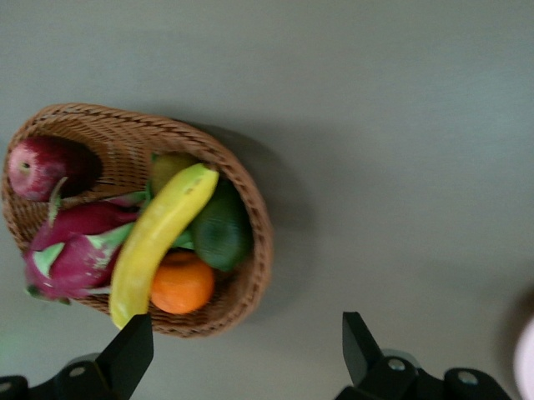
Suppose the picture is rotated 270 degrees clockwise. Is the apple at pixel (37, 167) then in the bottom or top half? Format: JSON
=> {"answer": "bottom"}
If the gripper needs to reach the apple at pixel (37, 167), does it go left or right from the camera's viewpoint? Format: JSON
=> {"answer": "left"}
